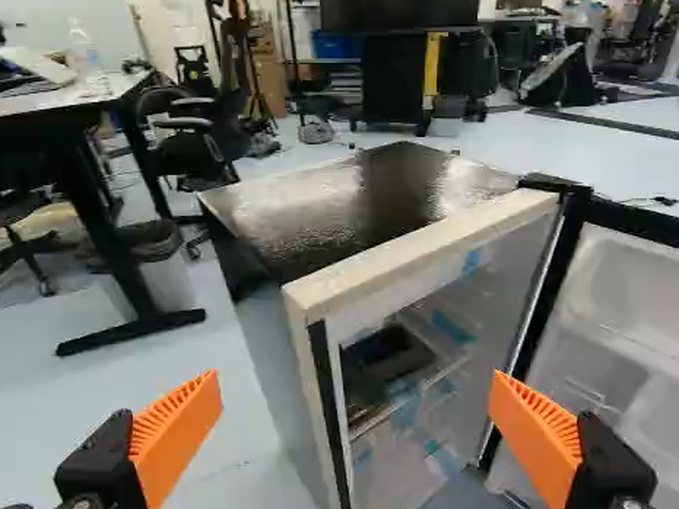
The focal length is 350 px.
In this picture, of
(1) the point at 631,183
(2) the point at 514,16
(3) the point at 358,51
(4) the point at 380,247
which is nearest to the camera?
(4) the point at 380,247

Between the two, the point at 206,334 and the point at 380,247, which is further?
the point at 206,334

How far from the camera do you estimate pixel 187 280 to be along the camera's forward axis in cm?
161.4

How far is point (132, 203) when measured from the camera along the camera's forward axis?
9.485 feet

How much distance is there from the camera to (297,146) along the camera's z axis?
155.46 inches

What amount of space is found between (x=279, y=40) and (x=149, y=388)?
15.785 feet

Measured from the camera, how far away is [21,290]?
1.89 m

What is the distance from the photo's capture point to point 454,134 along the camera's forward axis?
4.03 meters

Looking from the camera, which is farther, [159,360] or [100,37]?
[100,37]

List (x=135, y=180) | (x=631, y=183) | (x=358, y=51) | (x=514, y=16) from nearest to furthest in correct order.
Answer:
(x=631, y=183) < (x=135, y=180) < (x=358, y=51) < (x=514, y=16)

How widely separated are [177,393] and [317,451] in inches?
17.77

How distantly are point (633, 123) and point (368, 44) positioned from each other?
3086mm

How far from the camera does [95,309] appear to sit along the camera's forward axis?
168.2 centimetres

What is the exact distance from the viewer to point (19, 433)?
44.05 inches

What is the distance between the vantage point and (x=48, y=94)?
41.25 inches

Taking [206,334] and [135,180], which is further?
[135,180]

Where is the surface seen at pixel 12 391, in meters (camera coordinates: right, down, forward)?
(-1.225, 0.514, 1.287)

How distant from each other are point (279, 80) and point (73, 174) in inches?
178.57

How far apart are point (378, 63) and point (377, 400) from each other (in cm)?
420.9

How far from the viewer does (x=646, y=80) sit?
5.59 m

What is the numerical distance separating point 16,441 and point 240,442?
0.75 m

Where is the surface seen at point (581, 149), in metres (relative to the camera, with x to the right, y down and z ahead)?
(2.305, -0.992, 3.333)

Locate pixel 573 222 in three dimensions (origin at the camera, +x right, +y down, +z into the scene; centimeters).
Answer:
(34.9, -4.7, 51.2)
